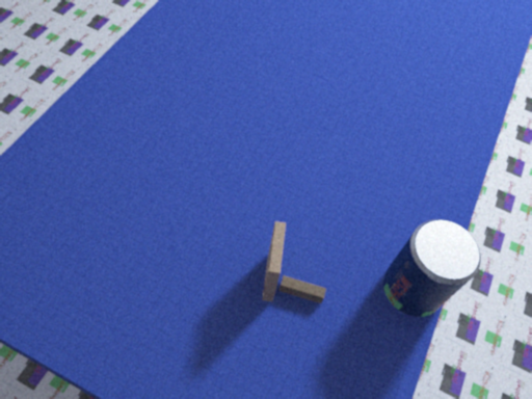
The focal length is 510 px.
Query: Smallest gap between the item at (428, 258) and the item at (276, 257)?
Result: 5 in
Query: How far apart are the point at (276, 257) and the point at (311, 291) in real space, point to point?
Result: 3 in
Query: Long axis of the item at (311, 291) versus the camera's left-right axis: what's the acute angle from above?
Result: 16 degrees
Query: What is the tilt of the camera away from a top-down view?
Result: 32 degrees
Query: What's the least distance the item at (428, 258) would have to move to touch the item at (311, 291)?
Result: 3 in
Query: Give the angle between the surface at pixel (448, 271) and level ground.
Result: 0 degrees
